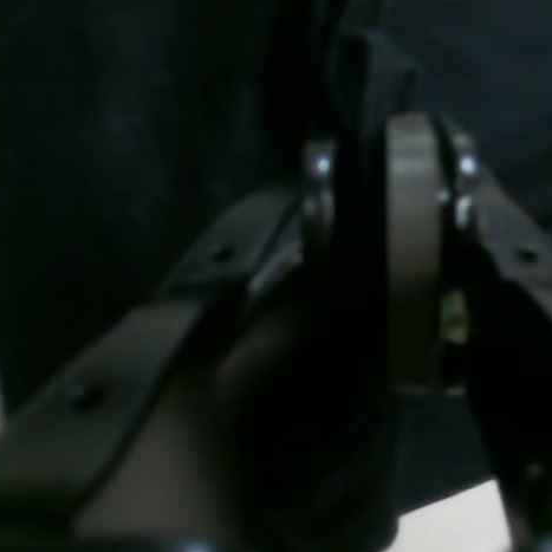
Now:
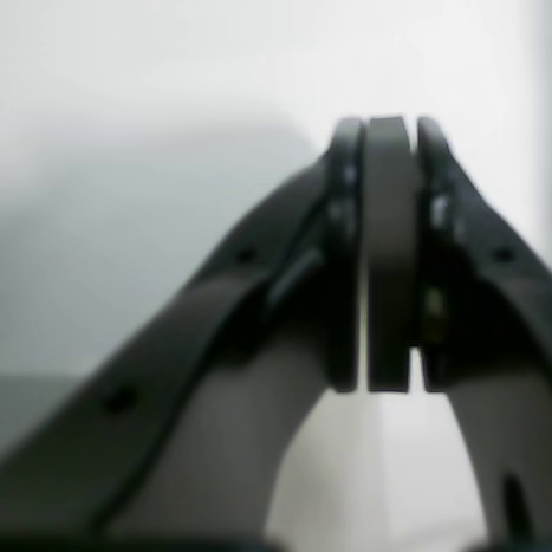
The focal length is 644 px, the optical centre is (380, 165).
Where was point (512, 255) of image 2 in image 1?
on the gripper
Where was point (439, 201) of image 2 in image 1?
on the gripper
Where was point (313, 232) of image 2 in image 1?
on the gripper
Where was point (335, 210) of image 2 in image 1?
on the gripper
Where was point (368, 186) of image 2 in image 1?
on the gripper
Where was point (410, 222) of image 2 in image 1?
on the gripper
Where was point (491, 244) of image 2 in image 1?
on the gripper
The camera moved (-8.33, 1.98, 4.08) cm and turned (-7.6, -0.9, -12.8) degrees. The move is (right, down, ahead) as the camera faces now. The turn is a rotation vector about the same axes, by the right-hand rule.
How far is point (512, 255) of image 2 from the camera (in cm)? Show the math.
In image 1: it moves with the camera, so can't triangulate
Depth ≈ 8.7 cm
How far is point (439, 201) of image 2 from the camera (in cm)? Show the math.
In image 1: it moves with the camera, so can't triangulate
Depth ≈ 9.6 cm
